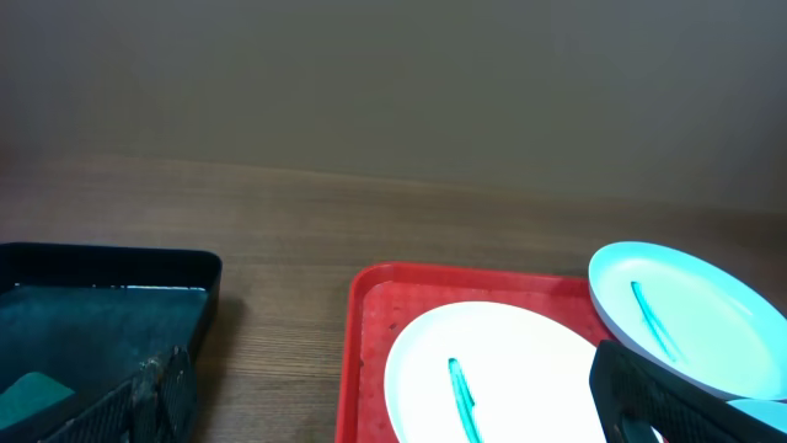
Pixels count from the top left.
[request] Would pulling the round glossy plate at [722, 339] to the right bring it closer to the centre of the photo?
[reply] No.
[request] Would turning the camera right reduce the error in centring the round glossy plate at [722, 339]?
[reply] Yes.
